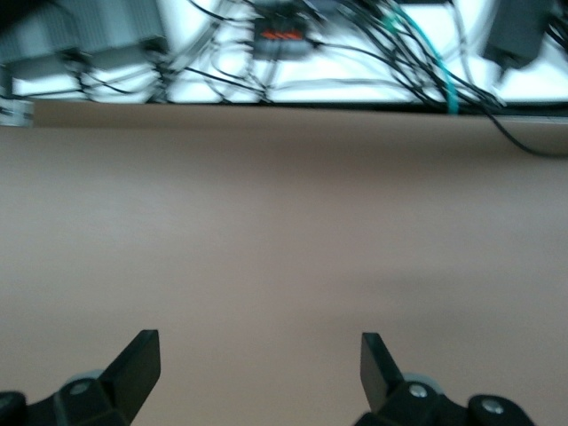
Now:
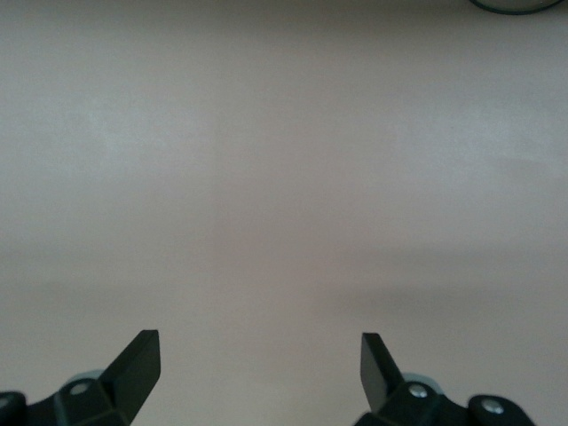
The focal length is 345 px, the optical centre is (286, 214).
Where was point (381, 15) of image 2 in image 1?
[440, 163]
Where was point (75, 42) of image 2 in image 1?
[138, 193]
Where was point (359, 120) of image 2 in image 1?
[425, 265]
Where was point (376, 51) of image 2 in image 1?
[438, 196]
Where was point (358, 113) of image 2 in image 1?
[423, 258]
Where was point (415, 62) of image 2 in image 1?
[477, 206]
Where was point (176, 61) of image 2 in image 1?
[238, 210]
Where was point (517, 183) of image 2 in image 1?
out of view
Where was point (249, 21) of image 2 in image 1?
[312, 171]
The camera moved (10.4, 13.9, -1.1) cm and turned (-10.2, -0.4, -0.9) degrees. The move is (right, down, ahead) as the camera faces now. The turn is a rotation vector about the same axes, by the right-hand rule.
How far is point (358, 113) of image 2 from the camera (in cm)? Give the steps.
In image 1: (423, 258)
Lens distortion: small
Without the rotation = (423, 258) rotated by (10.2, 0.4, 0.9) degrees = (425, 199)
Disparity in y = 199 − 113 = 86 px
Pixels from centre = 199 − 214 = -15 px
Depth = (focal length × move down − pixels from centre × move ahead) ÷ disparity = (345 × 13.9 − (-15) × (-1.1)) ÷ 86 = (4795.5 − 16.5) ÷ 86 = 4779 ÷ 86 = 55.6 cm
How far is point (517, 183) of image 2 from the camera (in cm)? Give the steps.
In image 1: out of view, so can't triangulate
Depth ≈ 56.8 cm
